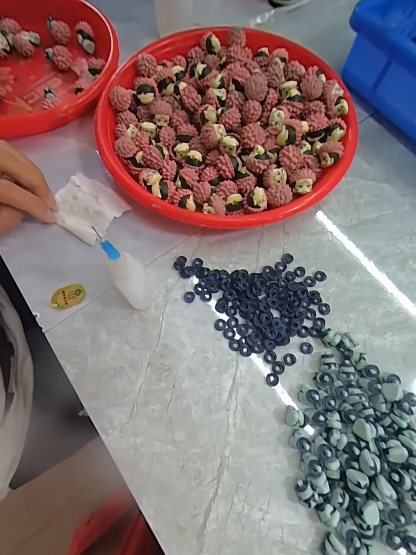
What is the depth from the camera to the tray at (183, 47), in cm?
25.3
